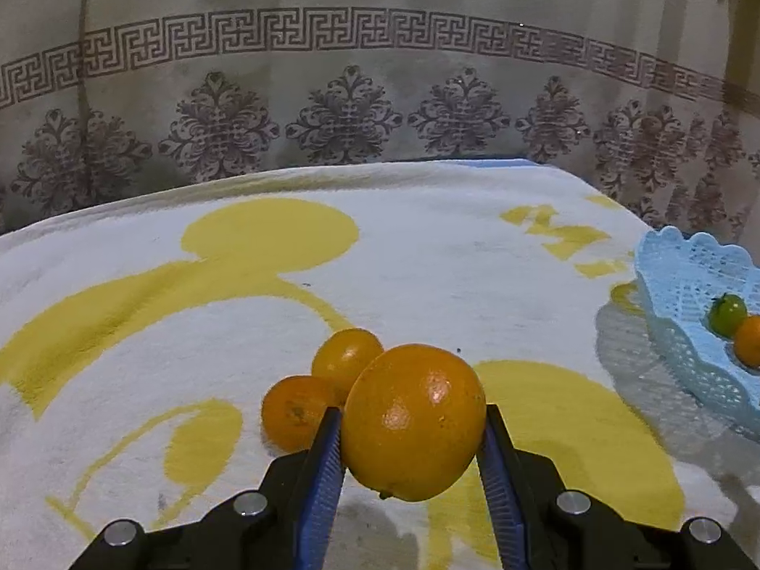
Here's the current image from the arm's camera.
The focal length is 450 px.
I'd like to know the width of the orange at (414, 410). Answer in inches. Somewhere near 1.4 in.
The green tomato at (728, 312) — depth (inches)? Depth: 11.3 in.
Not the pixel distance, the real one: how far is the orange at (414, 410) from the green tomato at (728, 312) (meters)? Around 0.312 m, point to point.
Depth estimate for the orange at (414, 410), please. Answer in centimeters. Estimated at 10.1 cm.
